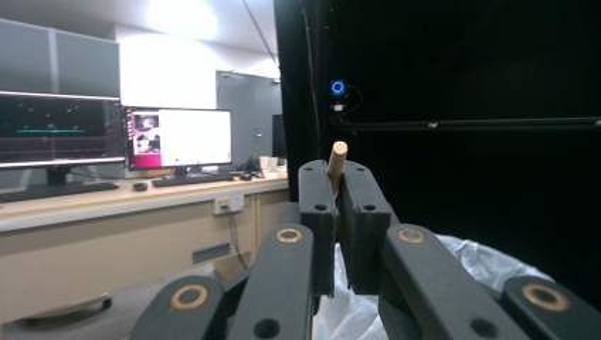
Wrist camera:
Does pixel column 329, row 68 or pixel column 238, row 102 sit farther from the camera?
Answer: pixel column 238, row 102
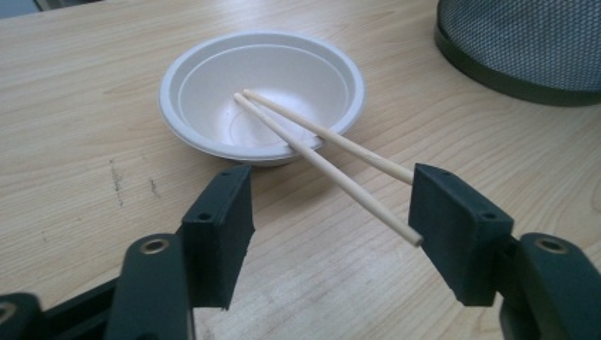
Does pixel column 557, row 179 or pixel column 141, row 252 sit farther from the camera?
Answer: pixel column 557, row 179
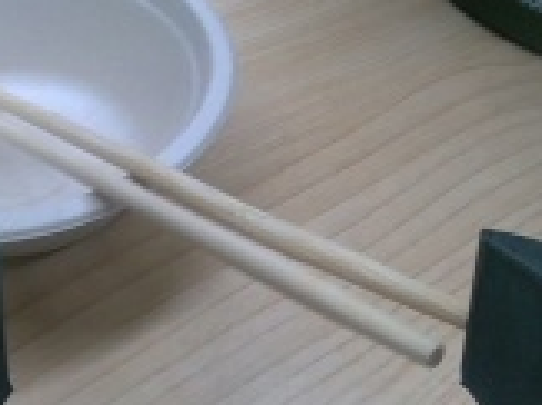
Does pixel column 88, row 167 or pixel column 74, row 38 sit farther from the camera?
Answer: pixel column 74, row 38
